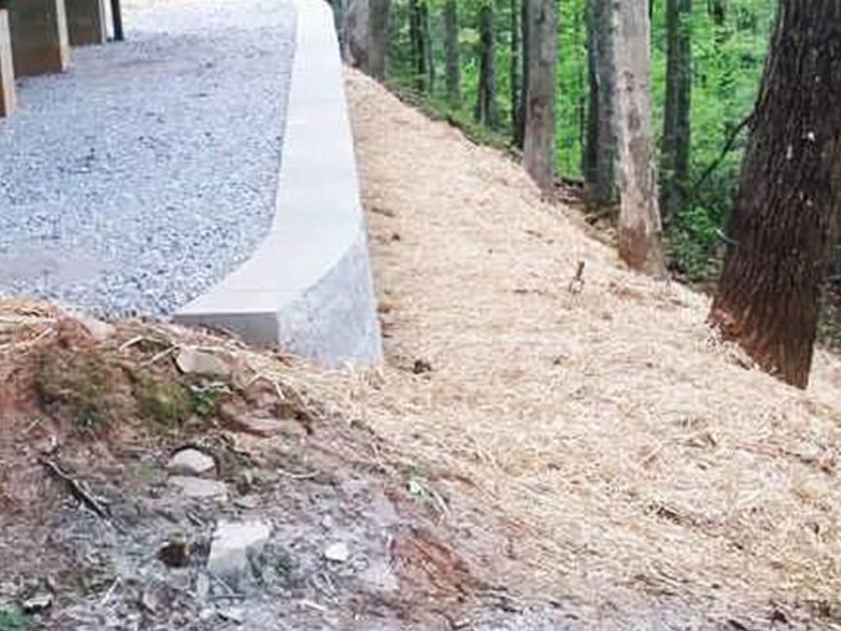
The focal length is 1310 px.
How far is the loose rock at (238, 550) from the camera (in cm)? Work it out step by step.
Edge pixels: (255, 519), (228, 586)
Real size ≈ 18.0 cm
Size in pixels = √((255 - 228)² + (586 - 519)²) = 72 px
Depth = focal length × real size / size in pixels = 1310 × 18.0 / 72 = 327.5 cm
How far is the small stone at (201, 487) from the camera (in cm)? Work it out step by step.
Edge pixels: (169, 483), (228, 490)
Real size ≈ 15.9 cm
Size in pixels = √((228 - 169)² + (490 - 483)²) = 59 px
Depth = focal length × real size / size in pixels = 1310 × 15.9 / 59 = 353.0 cm
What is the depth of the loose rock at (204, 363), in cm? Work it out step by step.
Edge pixels: (174, 359), (234, 368)
Real size ≈ 18.6 cm
Size in pixels = √((234 - 174)² + (368 - 359)²) = 61 px
Depth = focal length × real size / size in pixels = 1310 × 18.6 / 61 = 399.4 cm
